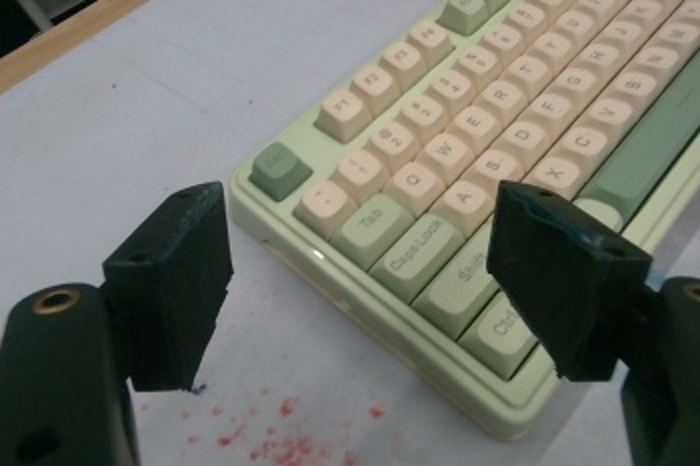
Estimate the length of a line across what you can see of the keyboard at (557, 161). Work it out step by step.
Actual size ~ 13.3 cm
Edges: (404, 35), (657, 244)
Apparent size = sqrt((657 - 404)**2 + (244 - 35)**2) = 328 px
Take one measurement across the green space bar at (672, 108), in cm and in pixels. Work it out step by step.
Actual size ~ 1.7 cm
Edges: (659, 98), (697, 127)
Apparent size = sqrt((697 - 659)**2 + (127 - 98)**2) = 48 px
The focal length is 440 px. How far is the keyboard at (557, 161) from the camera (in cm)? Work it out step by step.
Depth = focal length * actual size / apparent size = 440 * 13.3 / 328 = 17.8 cm
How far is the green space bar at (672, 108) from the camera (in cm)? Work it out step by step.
Depth = focal length * actual size / apparent size = 440 * 1.7 / 48 = 15.6 cm
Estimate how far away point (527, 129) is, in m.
0.167
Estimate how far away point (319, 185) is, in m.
0.163
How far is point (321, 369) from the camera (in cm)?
16.2
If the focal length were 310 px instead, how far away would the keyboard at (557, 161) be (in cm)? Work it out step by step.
Depth = focal length * actual size / apparent size = 310 * 13.3 / 328 = 12.6 cm
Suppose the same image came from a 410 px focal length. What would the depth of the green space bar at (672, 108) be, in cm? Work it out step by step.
Depth = focal length * actual size / apparent size = 410 * 1.7 / 48 = 14.5 cm
